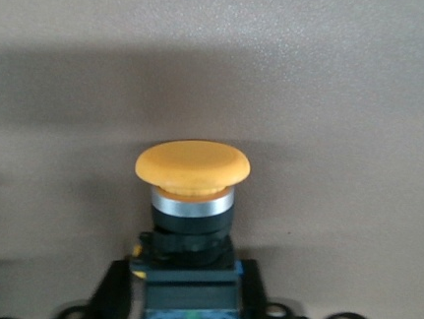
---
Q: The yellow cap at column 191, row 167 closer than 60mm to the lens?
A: no
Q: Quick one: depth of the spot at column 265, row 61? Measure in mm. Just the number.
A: 143
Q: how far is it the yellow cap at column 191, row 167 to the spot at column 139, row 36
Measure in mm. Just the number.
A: 52
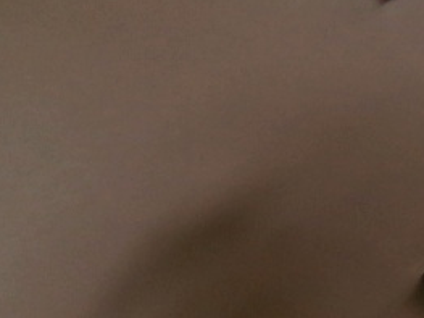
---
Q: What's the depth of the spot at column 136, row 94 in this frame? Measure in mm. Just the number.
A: 561
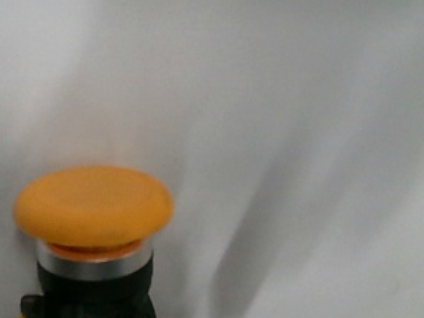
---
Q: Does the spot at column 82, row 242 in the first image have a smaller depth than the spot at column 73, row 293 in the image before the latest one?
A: yes
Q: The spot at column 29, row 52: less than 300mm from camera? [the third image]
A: yes
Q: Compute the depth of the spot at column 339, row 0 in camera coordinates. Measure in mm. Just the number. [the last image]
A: 159
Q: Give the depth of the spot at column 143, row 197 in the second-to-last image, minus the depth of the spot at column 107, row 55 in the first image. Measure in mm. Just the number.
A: 445
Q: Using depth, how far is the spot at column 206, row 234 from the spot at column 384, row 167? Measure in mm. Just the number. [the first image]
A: 80
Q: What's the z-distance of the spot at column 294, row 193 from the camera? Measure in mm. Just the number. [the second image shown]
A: 559
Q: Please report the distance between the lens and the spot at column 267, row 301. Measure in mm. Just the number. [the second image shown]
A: 589
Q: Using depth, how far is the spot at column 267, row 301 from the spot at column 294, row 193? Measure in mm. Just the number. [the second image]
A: 111
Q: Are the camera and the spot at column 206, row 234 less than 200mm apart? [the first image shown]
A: yes
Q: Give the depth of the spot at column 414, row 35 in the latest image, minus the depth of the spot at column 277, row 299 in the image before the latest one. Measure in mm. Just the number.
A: -419
